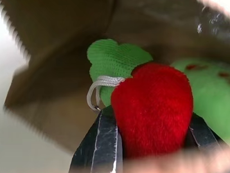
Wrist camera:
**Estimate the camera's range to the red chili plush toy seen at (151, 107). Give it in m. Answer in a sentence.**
The red chili plush toy seen at (151, 107) has a depth from the camera of 0.066 m.

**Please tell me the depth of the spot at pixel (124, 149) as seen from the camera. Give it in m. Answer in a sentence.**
From the lens, the spot at pixel (124, 149) is about 0.069 m away.

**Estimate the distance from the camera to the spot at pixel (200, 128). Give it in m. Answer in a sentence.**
In this image, the depth of the spot at pixel (200, 128) is roughly 0.069 m.

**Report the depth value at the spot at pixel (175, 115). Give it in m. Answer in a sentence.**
The estimated depth of the spot at pixel (175, 115) from the camera is 0.066 m.

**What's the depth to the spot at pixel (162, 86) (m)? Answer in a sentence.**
The camera is separated from the spot at pixel (162, 86) by 0.070 m.

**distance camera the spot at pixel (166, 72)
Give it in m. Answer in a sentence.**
The range from the camera to the spot at pixel (166, 72) is 0.076 m.

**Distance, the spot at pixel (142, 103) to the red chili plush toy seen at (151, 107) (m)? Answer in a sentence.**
The straight-line distance between the spot at pixel (142, 103) and the red chili plush toy seen at (151, 107) is 0.003 m.

